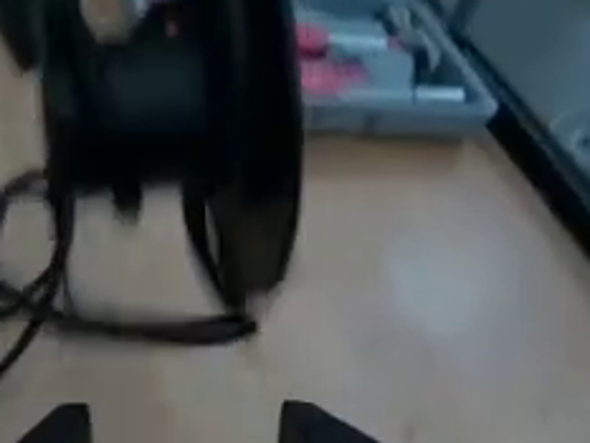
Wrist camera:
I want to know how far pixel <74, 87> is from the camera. Roughly 137 millimeters from the viewpoint.
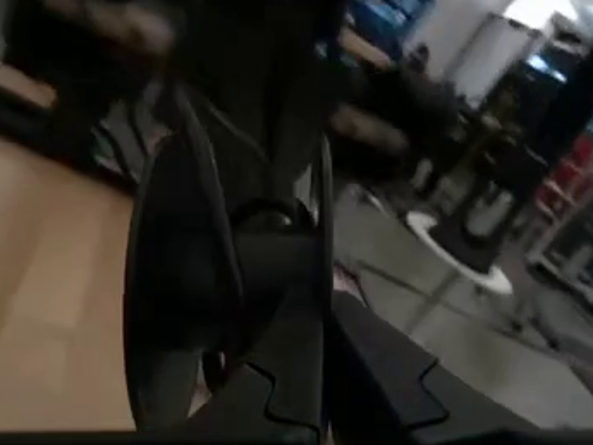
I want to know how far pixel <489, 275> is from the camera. Roughly 1791 millimeters from the viewpoint.
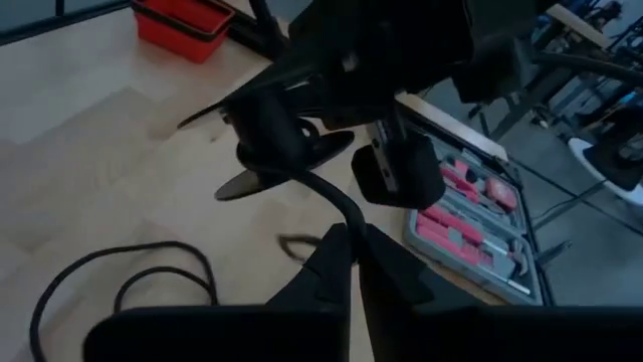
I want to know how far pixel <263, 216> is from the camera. Roughly 350 millimeters from the viewpoint.
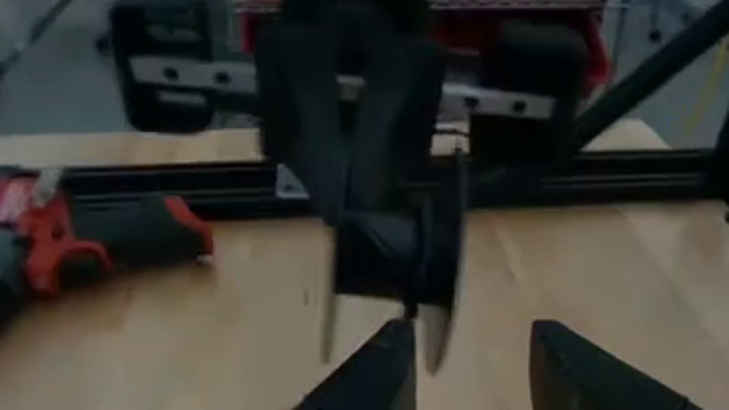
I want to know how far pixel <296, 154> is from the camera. Roughly 244 millimeters from the viewpoint.
